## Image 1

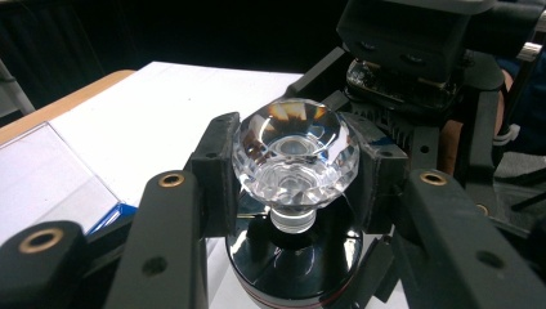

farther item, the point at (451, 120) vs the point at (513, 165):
point at (513, 165)
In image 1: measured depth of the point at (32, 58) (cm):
166.2
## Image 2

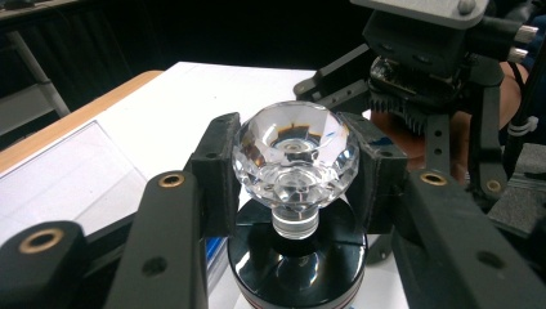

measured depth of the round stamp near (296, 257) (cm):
10.4
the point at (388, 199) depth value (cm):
8.1
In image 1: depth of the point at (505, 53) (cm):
9.1
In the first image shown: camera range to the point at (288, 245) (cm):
9.7
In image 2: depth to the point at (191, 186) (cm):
7.3
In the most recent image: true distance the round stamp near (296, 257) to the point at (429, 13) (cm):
11.1
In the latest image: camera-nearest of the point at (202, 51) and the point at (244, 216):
point at (244, 216)
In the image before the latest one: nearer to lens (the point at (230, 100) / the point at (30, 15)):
point at (230, 100)
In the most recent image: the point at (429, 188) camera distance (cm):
6.8
